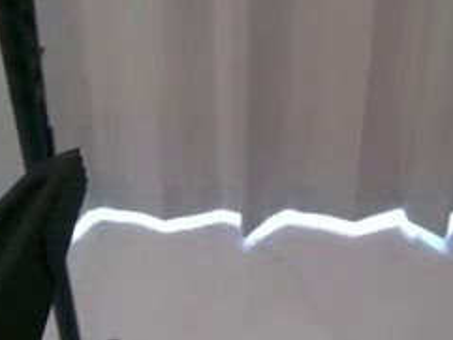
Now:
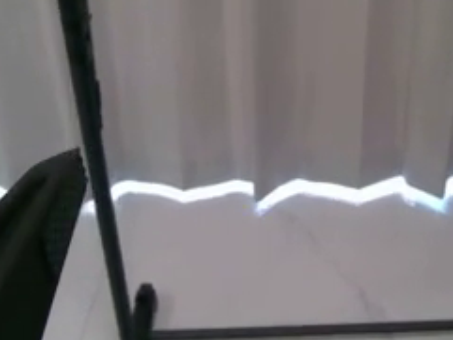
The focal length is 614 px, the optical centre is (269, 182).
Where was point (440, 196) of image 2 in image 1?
[442, 234]
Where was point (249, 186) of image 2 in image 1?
[235, 217]
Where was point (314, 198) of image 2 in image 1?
[305, 229]
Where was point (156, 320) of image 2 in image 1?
out of view
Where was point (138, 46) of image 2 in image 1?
[116, 61]
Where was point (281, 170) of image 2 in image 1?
[271, 199]
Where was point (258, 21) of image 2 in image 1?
[251, 40]
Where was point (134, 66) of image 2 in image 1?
[111, 84]
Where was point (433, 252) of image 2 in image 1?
[437, 305]
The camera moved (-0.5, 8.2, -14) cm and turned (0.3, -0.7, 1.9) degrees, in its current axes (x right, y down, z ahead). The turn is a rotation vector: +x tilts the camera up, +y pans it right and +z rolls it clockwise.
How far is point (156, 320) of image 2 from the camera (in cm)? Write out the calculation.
Match in image 1: out of view, so can't triangulate
Estimated depth ≈ 111.9 cm
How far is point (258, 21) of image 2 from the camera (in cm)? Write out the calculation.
Match in image 1: (251, 40)
Lens distortion: small
Corrected for the turn = (251, 40) rotated by (-0.3, 0.7, -1.9) degrees = (254, 44)
Parallax in y = 44 - 21 = 23 px
Pixels from centre = 44 - 182 = -138 px
Depth = (focal length · move down - pixels from centre · move ahead) / parallax = (614 · 8.2 - (-138) · (-14)) / 23 = (5034.8 - 1932) / 23 = 3102.8 / 23 = 134.9 cm
